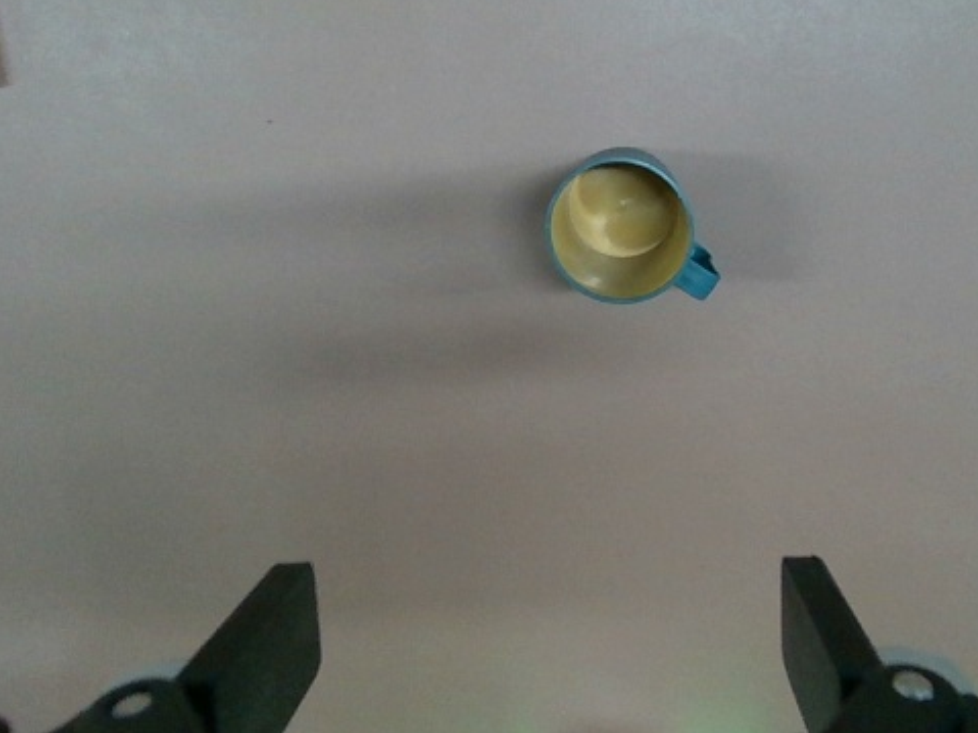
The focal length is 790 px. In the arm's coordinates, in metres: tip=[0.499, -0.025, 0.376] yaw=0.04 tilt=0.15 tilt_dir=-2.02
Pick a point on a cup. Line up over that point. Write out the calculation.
Cup: at (617, 227)
Spot straight below the gripper: (622, 232)
Error right in the image: about -0.003 m
Error up in the image: about 0.003 m
Image right, in the arm's axes = (cos(yaw), sin(yaw)) = (cos(0.04), sin(0.04)) = (0.999, 0.040)
Image up, in the arm's axes = (-sin(yaw), cos(yaw)) = (-0.040, 0.999)
Move = error right * image right + error up * image up = -0.003 * (0.999, 0.040) + 0.003 * (-0.040, 0.999) = (-0.003, 0.003) m
Target = tip + move = (0.499, -0.025) + (-0.003, 0.003) = (0.496, -0.022) m
Length of the move = sqrt((-0.003)^2 + 0.003^2) = 0.004 m
Already lined up (within 0.02 m)? 0.004 < 0.02, so yes
